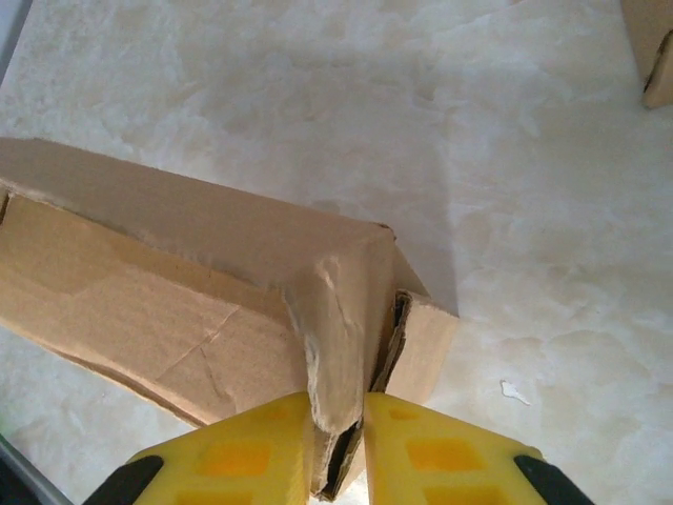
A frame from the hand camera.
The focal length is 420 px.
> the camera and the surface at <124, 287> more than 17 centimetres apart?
No.
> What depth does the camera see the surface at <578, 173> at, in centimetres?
About 22.1 centimetres.
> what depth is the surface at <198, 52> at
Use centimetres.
That's 37.3 centimetres.
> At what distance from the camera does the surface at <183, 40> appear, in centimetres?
The surface at <183, 40> sits about 38.5 centimetres away.
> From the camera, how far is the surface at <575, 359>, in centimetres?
It's roughly 20.6 centimetres from the lens.
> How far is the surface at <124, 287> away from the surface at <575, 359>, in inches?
Roughly 8.1 inches.
